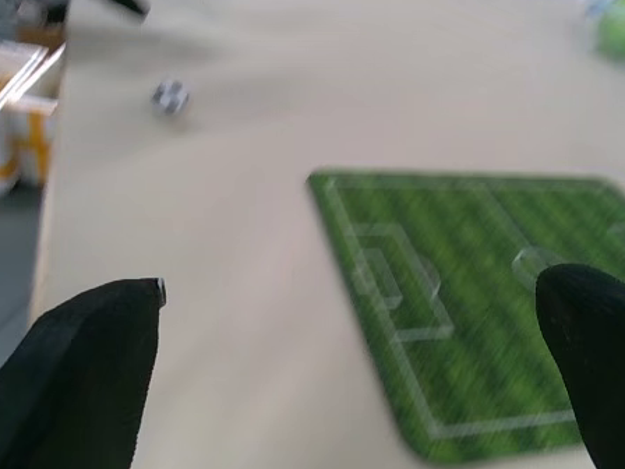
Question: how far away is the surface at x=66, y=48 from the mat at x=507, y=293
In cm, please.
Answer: 38

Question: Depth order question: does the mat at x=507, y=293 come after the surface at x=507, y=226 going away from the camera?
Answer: no

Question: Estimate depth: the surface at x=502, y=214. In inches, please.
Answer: 14

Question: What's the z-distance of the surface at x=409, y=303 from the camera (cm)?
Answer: 27

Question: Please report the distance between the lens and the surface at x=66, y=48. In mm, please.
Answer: 439

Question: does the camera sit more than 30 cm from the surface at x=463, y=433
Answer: no

